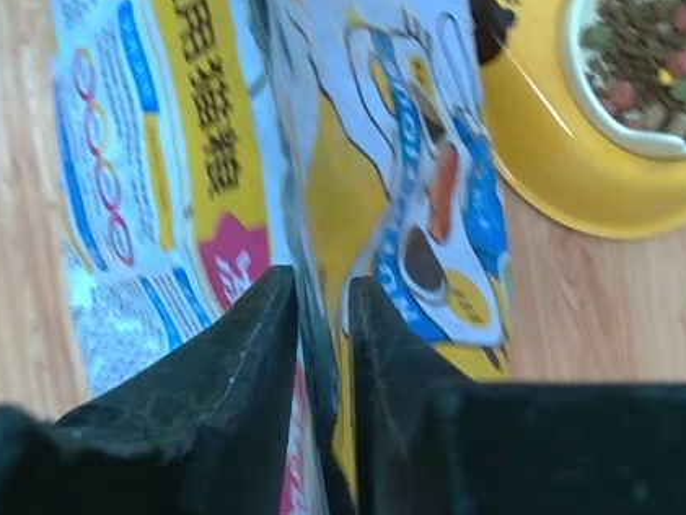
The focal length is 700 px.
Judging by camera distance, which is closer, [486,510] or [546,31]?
[486,510]

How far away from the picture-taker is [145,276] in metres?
0.223

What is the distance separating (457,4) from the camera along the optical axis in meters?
0.264

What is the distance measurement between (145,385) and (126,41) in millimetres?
142

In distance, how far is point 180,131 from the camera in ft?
0.616

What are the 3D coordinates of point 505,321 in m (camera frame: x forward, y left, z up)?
(0.240, -0.056, -0.022)

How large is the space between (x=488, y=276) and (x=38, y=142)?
0.852ft

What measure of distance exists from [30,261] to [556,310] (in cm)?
30.3

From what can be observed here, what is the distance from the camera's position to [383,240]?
0.617 feet

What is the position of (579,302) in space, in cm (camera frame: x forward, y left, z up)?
(43.0, -14.5, -2.7)

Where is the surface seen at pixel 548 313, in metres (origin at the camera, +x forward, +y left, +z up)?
(0.427, -0.125, -0.033)

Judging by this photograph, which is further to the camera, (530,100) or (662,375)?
(662,375)

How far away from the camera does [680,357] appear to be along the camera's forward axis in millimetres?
442

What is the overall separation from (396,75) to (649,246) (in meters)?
0.299

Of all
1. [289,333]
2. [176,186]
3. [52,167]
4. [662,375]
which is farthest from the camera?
[662,375]

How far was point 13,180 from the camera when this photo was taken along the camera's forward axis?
0.373 m

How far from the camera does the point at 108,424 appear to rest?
0.249 feet

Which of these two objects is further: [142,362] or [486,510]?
[142,362]

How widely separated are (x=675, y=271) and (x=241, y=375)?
0.415m

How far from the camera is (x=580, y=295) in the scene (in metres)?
0.430

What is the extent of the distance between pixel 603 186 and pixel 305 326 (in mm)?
306

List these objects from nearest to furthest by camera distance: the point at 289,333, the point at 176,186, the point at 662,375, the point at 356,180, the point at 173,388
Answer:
the point at 173,388, the point at 289,333, the point at 356,180, the point at 176,186, the point at 662,375

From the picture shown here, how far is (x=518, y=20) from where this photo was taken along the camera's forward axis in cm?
37.7
